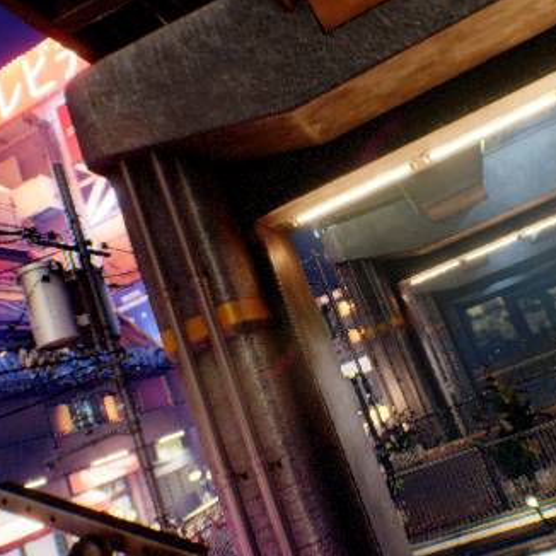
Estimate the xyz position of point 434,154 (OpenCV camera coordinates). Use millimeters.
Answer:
(2553, -2016, 8651)

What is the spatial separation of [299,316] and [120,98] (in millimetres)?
4295

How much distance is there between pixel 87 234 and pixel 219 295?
3136 centimetres

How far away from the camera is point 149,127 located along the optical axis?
8.11m

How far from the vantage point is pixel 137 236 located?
8655mm

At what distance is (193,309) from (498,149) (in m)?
14.9

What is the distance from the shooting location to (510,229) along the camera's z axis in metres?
20.4

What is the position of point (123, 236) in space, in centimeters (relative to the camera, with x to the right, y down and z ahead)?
(-947, -264, 3485)

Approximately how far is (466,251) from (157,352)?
16.6m

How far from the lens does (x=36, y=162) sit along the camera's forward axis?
128 ft

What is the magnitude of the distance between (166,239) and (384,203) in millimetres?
14733

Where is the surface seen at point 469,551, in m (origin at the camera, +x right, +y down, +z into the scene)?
(3.89, 5.50, 10.79)

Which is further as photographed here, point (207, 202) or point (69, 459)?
point (69, 459)

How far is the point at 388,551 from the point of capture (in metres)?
7.97

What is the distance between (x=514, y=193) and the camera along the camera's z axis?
753 inches

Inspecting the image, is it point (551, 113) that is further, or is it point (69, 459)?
point (69, 459)

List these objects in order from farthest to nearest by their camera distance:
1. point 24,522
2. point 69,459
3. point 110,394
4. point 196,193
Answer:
point 110,394
point 69,459
point 24,522
point 196,193

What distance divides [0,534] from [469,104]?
18.4 meters

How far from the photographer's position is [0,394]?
1955 centimetres

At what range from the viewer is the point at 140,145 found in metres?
8.14

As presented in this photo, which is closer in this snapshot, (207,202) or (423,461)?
(207,202)

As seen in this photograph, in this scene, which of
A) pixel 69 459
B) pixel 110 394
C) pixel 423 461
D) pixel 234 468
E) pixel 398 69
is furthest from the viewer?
pixel 110 394

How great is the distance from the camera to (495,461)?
1052cm
